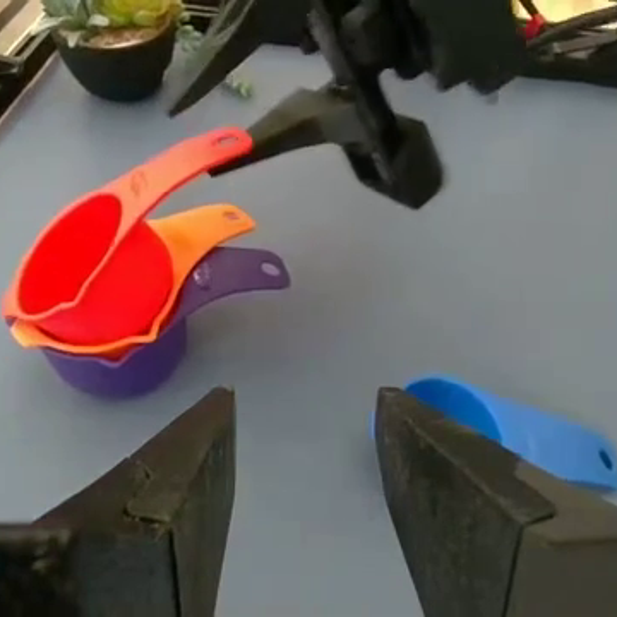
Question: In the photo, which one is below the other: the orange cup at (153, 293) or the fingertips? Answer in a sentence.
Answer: In the photo, the fingertips are below the orange cup at (153, 293).

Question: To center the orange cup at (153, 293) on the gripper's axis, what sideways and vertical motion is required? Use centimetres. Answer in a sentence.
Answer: To line the gripper up with the orange cup at (153, 293) in its own frame, it should move 6.3 centimetres left and 3.2 centimetres down.

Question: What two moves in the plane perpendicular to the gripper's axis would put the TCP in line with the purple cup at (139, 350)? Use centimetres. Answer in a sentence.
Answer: In gripper coordinates, pointing the fingers straight at the purple cup at (139, 350) calls for a shift of 7.1 centimetres left and 6.0 centimetres down.

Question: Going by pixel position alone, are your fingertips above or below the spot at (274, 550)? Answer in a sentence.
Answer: In the image, the fingertips are above the spot at (274, 550).

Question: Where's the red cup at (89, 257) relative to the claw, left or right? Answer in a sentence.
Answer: With respect to the fingers, the red cup at (89, 257) is located on the left.

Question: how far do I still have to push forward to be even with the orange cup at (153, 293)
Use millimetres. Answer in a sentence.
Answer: The approach-axis offset between the TCP and the orange cup at (153, 293) is 173 millimetres.

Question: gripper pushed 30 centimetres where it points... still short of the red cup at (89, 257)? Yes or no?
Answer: No.

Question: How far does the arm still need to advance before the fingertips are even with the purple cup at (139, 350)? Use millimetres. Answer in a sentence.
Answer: Only counting the approach direction, the purple cup at (139, 350) is forward of the fingertip plane by 165 millimetres.

